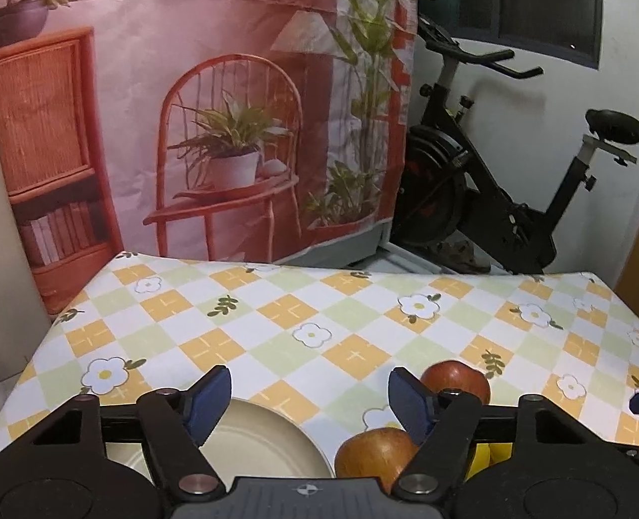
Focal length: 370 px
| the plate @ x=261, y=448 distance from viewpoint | 278 millimetres. |
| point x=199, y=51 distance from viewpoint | 684 millimetres. |
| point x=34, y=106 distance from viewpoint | 484 millimetres. |
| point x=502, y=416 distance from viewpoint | 82 millimetres. |
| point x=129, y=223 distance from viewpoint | 730 millimetres. |
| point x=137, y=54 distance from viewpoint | 593 millimetres. |
